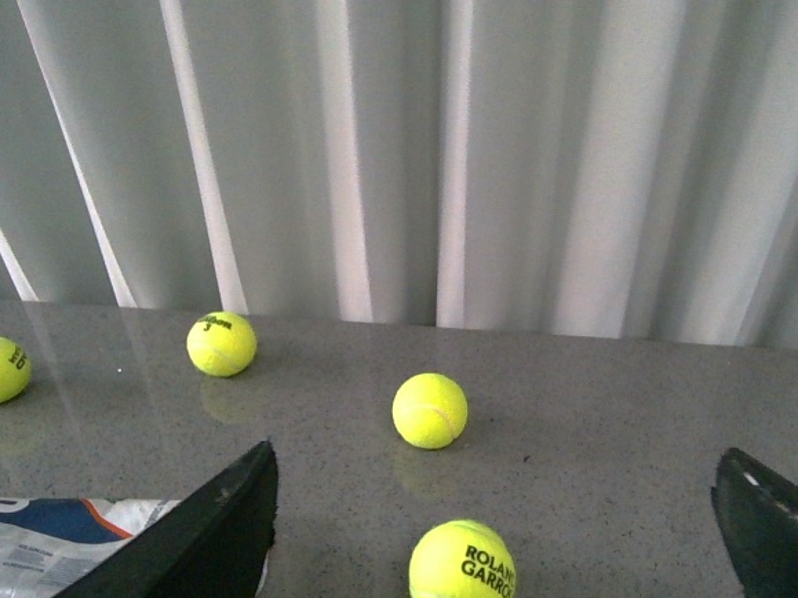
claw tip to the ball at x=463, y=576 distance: 0.257 m
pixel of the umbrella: no umbrella visible
